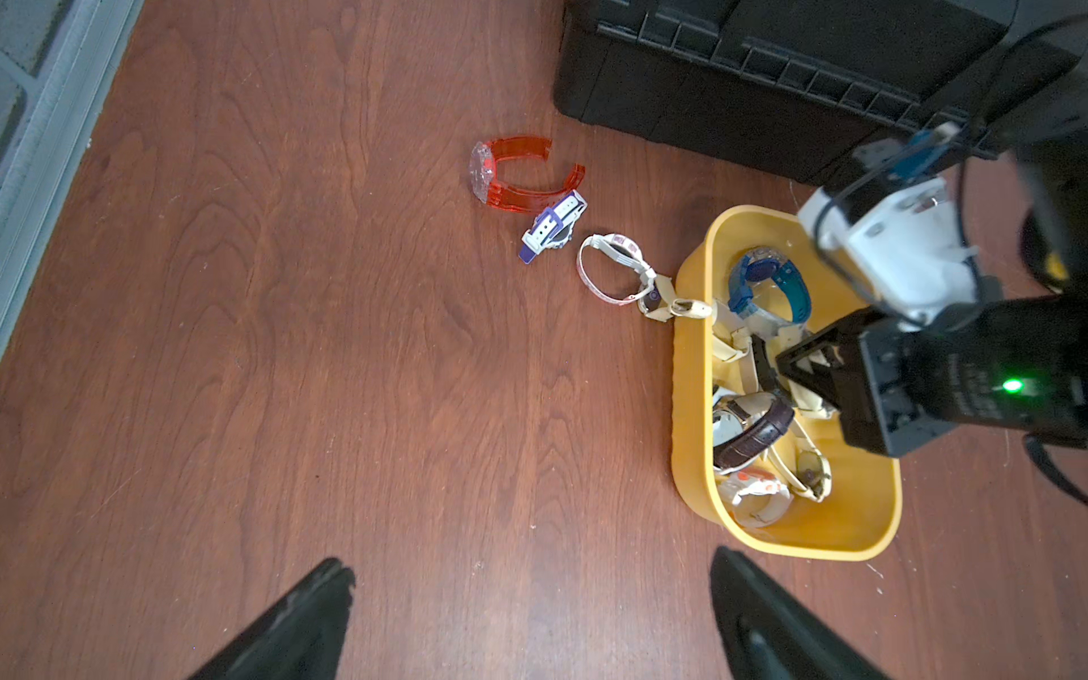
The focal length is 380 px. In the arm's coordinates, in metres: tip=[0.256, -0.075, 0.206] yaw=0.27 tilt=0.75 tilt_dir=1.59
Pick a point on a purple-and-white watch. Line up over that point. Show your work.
Purple-and-white watch: pixel (553, 226)
Where the gripper would land: (479, 488)
Gap right in the picture ≈ 0.049 m
Gap up in the picture ≈ 0.188 m
Picture right, in the arm's axes = (cos(yaw), sin(yaw)) = (cos(0.27), sin(0.27)) = (0.964, 0.267)
Picture up, in the arm's axes = (-sin(yaw), cos(yaw)) = (-0.267, 0.964)
Move = gap right · picture right + gap up · picture up = 0.049 · (0.964, 0.267) + 0.188 · (-0.267, 0.964) = (-0.003, 0.194) m
Target = tip + move = (0.256, -0.075) + (-0.003, 0.194) = (0.253, 0.119) m
Distance to move = √((-0.003)² + 0.194²) = 0.194 m
Lined up before moving (within 0.02 m)? 0.194 ≥ 0.02, so no
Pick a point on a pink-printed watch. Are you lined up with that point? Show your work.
Pink-printed watch: pixel (612, 272)
Where the gripper would land: (479, 488)
Gap right in the picture ≈ 0.115 m
Gap up in the picture ≈ 0.173 m
Picture right, in the arm's axes = (cos(yaw), sin(yaw)) = (cos(0.27), sin(0.27)) = (0.964, 0.267)
Picture up, in the arm's axes = (-sin(yaw), cos(yaw)) = (-0.267, 0.964)
Move = gap right · picture right + gap up · picture up = 0.115 · (0.964, 0.267) + 0.173 · (-0.267, 0.964) = (0.065, 0.197) m
Target = tip + move = (0.256, -0.075) + (0.065, 0.197) = (0.321, 0.122) m
Distance to move = √(0.065² + 0.197²) = 0.207 m
Lined up (within 0.02 m)? 0.207 ≥ 0.02, so no
